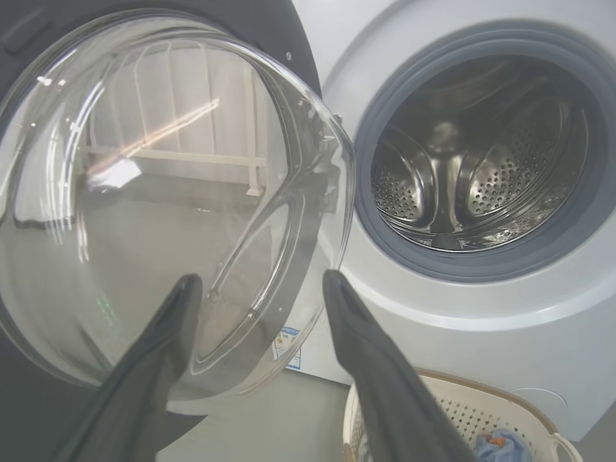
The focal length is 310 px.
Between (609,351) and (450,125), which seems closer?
(609,351)

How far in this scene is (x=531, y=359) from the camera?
1.694ft

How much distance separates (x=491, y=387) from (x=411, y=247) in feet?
0.86

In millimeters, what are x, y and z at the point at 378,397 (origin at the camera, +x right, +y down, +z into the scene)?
(15, 35, 66)

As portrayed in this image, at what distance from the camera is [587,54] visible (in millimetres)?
374

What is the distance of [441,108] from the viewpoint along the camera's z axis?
0.73 m

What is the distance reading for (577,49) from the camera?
0.38 metres

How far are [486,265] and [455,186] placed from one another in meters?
0.34

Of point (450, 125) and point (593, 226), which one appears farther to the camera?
point (450, 125)

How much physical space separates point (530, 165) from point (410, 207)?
0.854 ft

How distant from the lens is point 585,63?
377mm

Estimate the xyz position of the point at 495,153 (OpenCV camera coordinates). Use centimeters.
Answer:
(41.6, -17.3, 75.3)

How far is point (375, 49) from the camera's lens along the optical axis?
0.42 meters

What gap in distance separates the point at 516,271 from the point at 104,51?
549 mm

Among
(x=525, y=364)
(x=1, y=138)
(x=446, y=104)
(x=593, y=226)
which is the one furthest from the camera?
(x=446, y=104)

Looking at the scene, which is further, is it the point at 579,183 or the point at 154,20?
the point at 579,183

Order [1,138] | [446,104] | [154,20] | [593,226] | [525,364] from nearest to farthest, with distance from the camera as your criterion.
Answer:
1. [1,138]
2. [154,20]
3. [593,226]
4. [525,364]
5. [446,104]

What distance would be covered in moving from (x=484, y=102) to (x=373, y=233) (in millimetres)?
436

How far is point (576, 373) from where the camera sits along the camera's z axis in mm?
509

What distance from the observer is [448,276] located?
517 millimetres

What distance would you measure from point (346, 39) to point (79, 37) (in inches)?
12.95

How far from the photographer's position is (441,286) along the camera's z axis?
525mm

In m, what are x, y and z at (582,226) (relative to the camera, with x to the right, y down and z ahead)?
(0.359, -0.005, 0.444)
